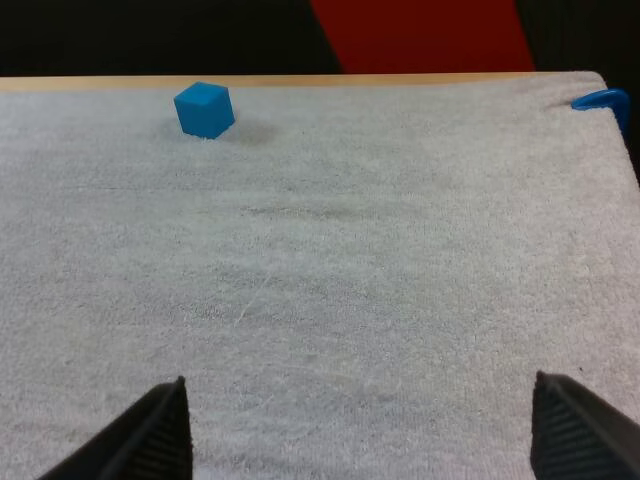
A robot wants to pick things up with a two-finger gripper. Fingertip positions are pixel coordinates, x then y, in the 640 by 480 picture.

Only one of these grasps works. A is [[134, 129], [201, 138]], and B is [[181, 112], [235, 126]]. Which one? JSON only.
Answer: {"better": "B", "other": "slips"}

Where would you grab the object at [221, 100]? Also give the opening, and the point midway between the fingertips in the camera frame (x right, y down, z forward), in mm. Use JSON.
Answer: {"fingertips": [[196, 138], [238, 106]], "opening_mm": 70, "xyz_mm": [-114, -133, 635]}

